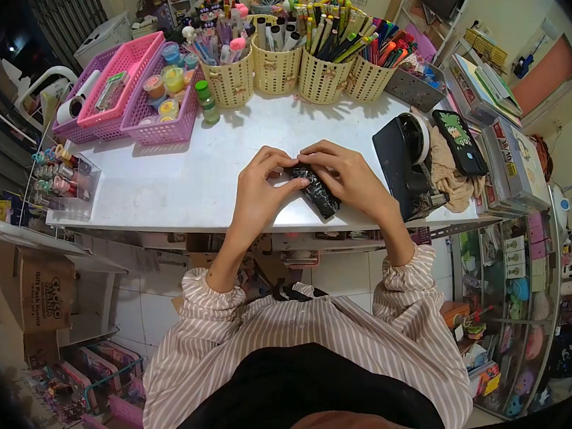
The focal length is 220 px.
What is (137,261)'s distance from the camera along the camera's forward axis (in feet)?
2.317

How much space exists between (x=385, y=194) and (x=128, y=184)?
0.402 meters

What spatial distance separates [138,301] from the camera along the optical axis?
1154mm

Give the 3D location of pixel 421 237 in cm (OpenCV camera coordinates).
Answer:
(56.5, 9.9, 79.6)

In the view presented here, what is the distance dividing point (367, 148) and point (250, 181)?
0.706ft

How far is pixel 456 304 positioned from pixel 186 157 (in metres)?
2.074

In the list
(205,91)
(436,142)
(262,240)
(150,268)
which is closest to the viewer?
(205,91)

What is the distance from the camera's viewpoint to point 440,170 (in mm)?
319

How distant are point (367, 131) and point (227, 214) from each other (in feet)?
0.905

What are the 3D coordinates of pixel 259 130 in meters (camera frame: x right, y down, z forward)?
(-0.043, -0.137, 0.342)

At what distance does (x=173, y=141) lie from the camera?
1.042 ft

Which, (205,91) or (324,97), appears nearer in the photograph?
(205,91)

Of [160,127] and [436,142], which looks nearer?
[160,127]

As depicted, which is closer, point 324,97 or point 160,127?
point 160,127

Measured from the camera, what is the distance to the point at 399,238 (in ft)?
0.904

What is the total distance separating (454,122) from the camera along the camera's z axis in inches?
13.03

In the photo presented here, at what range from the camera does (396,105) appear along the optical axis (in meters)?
0.379

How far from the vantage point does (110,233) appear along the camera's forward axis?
588 millimetres

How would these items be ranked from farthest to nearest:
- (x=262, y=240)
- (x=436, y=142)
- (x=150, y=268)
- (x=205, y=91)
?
(x=150, y=268) → (x=262, y=240) → (x=436, y=142) → (x=205, y=91)

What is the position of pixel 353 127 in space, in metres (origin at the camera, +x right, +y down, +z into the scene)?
(0.119, -0.153, 0.354)

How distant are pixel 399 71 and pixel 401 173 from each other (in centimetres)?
21.7

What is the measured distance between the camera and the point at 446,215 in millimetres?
326

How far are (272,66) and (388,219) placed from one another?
0.286 metres
